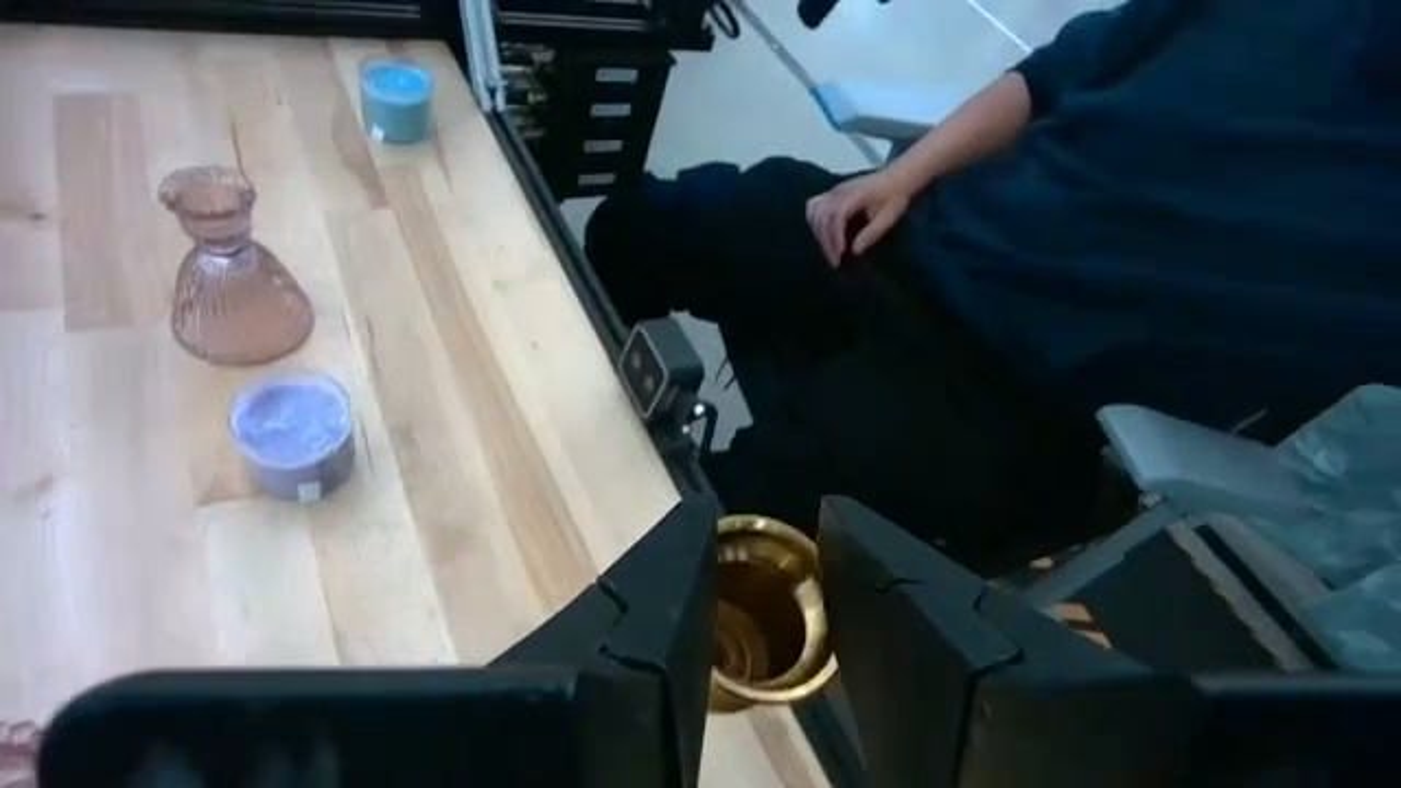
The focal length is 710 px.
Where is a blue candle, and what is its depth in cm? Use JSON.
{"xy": [397, 84], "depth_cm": 50.7}
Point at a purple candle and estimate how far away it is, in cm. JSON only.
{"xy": [290, 416], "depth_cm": 32.8}
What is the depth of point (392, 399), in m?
0.388
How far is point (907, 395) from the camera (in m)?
0.755
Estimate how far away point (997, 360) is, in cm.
73.5
